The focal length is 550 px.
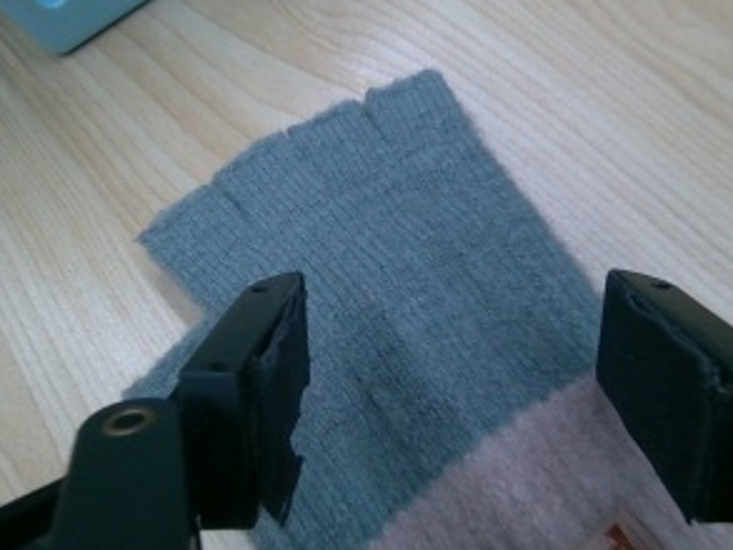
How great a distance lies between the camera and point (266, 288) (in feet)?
0.313

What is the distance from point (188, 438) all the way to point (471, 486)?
8.7cm

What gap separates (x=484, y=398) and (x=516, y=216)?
0.053 meters

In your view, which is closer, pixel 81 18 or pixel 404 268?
pixel 404 268

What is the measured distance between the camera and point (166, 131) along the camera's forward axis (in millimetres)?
179

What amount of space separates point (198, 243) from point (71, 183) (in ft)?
0.166

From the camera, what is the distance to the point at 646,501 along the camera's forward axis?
0.415 feet

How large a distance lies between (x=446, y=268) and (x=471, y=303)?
1.2 centimetres

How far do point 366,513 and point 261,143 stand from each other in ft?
0.360

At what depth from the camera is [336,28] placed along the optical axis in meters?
0.184

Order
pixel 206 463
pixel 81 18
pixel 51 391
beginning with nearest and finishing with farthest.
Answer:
pixel 206 463 → pixel 51 391 → pixel 81 18

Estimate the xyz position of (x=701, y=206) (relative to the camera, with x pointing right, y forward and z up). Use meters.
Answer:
(0.097, 0.149, 0.020)

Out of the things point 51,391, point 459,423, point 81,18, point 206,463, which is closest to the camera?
point 206,463

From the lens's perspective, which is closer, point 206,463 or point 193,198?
point 206,463

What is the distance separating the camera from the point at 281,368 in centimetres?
7.9

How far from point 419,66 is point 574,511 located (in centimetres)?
13.8

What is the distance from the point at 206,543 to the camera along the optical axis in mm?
137

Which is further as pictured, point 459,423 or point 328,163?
point 328,163

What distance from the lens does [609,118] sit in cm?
16.1

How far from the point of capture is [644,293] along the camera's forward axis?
8.4 centimetres

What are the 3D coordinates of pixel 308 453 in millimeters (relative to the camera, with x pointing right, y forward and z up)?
(-14, 137, -45)

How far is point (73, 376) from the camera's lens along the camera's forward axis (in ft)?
0.514

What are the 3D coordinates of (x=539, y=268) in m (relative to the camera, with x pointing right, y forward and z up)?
(0.048, 0.147, 0.002)
